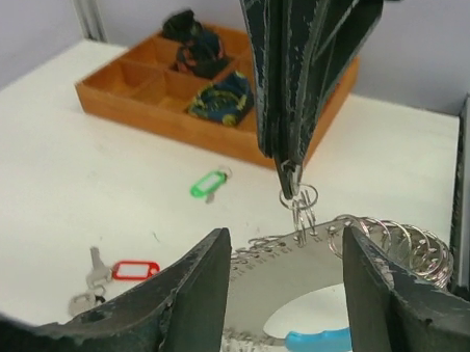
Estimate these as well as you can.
1. Looking at the image, how far left or right of the fingertips is the silver key at column 99, row 277? Reply in plain English.
18.8 centimeters left to line up with the silver key at column 99, row 277.
2. What's the forward offset of the silver key at column 99, row 277 from the fingertips along the tool axis? Reply in plain English.
It's 10.5 centimeters.
3. To grab the red-tagged key at column 129, row 269, do I steer left or right? Reply in plain English.
My answer: left.
4. how far till the fingertips are even with the red-tagged key at column 129, row 269
Reply in plain English.
11.6 centimeters.
